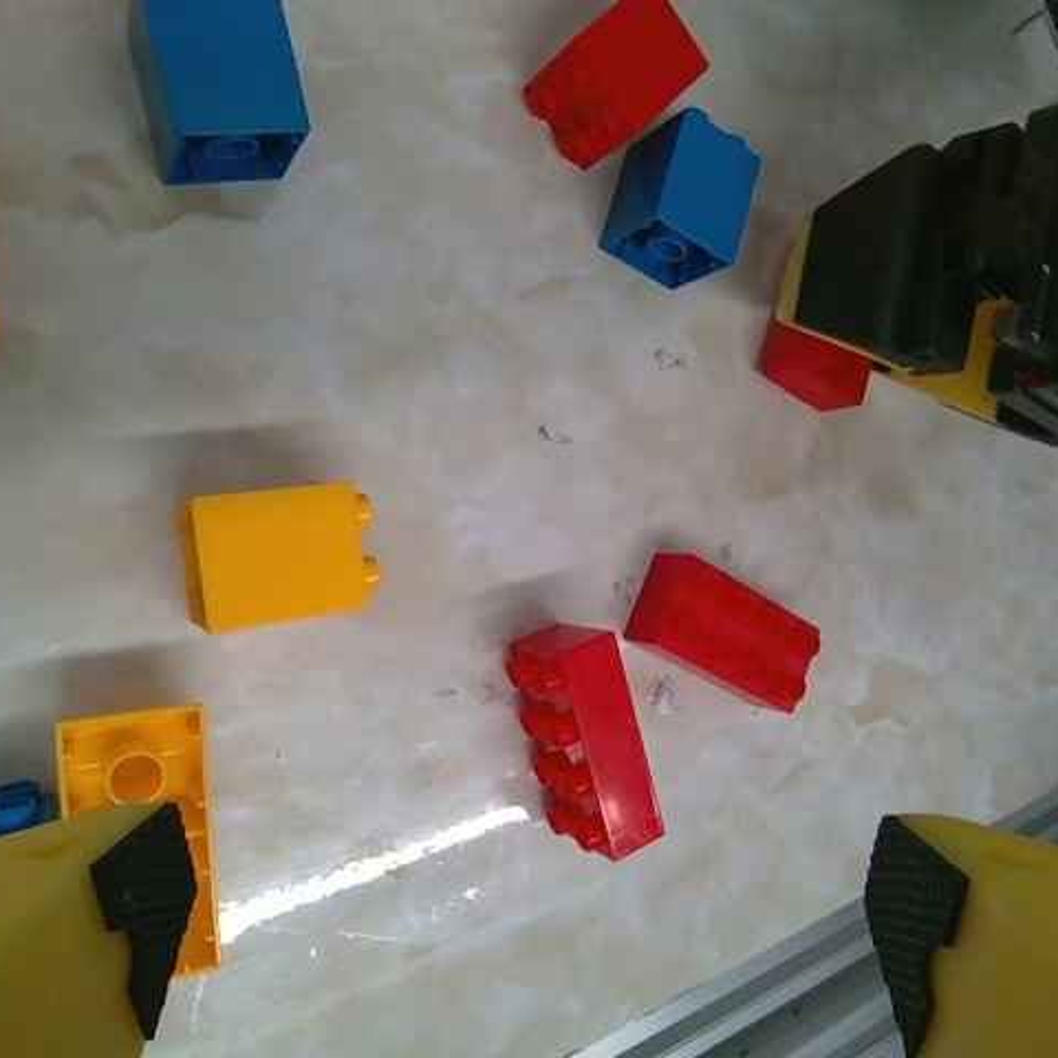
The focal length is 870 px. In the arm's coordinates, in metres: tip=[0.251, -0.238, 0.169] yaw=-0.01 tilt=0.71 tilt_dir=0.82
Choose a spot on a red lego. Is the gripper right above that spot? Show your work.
Red lego: at (565, 671)
Where the gripper would land: (236, 688)
Error right in the picture ~ 0.081 m
Error up in the picture ~ 0.004 m
Picture right, in the arm's axes = (cos(yaw), sin(yaw)) = (cos(-0.01), sin(-0.01)) = (1.000, -0.010)
Picture up, in the arm's axes = (-sin(yaw), cos(yaw)) = (0.010, 1.000)
Move = error right * picture right + error up * picture up = 0.081 * (1.000, -0.010) + 0.004 * (0.010, 1.000) = (0.081, 0.003) m
New position = tip + move = (0.251, -0.238) + (0.081, 0.003) = (0.332, -0.235) m
Length of the move = sqrt(0.081**2 + 0.003**2) = 0.081 m
Lined up (within 0.02 m)? 0.081 >= 0.02, so no
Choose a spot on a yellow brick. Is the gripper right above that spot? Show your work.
Yellow brick: at (276, 556)
Where the gripper would land: (236, 688)
Error right in the picture ~ 0.002 m
Error up in the picture ~ 0.034 m
Picture right, in the arm's axes = (cos(yaw), sin(yaw)) = (cos(-0.01), sin(-0.01)) = (1.000, -0.010)
Picture up, in the arm's axes = (-sin(yaw), cos(yaw)) = (0.010, 1.000)
Move = error right * picture right + error up * picture up = 0.002 * (1.000, -0.010) + 0.034 * (0.010, 1.000) = (0.002, 0.034) m
New position = tip + move = (0.251, -0.238) + (0.002, 0.034) = (0.253, -0.204) m
Length of the move = sqrt(0.002**2 + 0.034**2) = 0.034 m
Lined up (within 0.02 m)? 0.034 >= 0.02, so no
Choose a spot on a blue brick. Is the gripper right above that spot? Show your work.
Blue brick: at (682, 199)
Where the gripper would land: (236, 688)
Error right in the picture ~ 0.119 m
Error up in the picture ~ 0.143 m
Picture right, in the arm's axes = (cos(yaw), sin(yaw)) = (cos(-0.01), sin(-0.01)) = (1.000, -0.010)
Picture up, in the arm's axes = (-sin(yaw), cos(yaw)) = (0.010, 1.000)
Move = error right * picture right + error up * picture up = 0.119 * (1.000, -0.010) + 0.143 * (0.010, 1.000) = (0.120, 0.142) m
New position = tip + move = (0.251, -0.238) + (0.120, 0.142) = (0.371, -0.096) m
Length of the move = sqrt(0.120**2 + 0.142**2) = 0.186 m
Lined up (within 0.02 m)? 0.186 >= 0.02, so no
